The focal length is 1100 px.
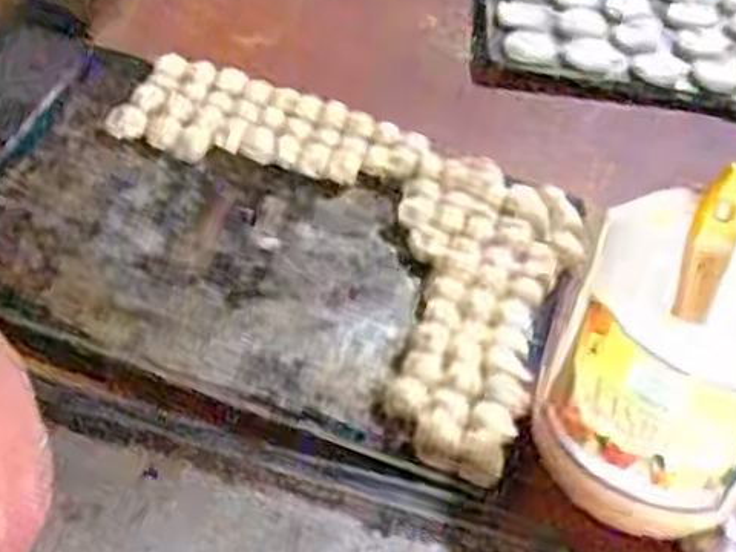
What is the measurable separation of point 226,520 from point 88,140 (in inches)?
15.55

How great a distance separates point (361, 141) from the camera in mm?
937

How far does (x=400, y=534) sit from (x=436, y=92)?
66.0cm

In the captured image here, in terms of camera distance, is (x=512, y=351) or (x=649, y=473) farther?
(x=512, y=351)

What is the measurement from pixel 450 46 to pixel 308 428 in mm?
550

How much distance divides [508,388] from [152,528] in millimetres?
266

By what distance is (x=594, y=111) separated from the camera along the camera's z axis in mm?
1099

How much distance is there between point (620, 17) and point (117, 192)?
578 mm

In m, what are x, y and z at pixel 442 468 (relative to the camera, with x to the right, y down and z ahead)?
(0.046, 0.121, 0.690)

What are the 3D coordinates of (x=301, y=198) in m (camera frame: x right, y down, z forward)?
(-0.055, -0.063, 0.897)

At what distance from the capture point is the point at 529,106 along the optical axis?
1.131 m

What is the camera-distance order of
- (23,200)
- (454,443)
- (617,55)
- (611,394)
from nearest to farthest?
(611,394) → (454,443) → (23,200) → (617,55)

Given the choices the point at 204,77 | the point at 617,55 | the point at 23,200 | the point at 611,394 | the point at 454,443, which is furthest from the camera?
the point at 617,55

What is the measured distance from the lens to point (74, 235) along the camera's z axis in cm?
82.0

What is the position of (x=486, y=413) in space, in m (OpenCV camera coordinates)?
(0.077, 0.090, 0.722)

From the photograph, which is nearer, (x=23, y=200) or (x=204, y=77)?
(x=23, y=200)

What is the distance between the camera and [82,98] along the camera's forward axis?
0.889 metres

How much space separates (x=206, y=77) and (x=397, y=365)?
1.107 feet

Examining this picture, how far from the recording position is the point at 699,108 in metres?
1.062

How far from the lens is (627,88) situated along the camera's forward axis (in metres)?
1.074

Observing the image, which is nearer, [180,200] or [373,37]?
[180,200]

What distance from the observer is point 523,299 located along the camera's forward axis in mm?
809

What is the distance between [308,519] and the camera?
2.021 feet
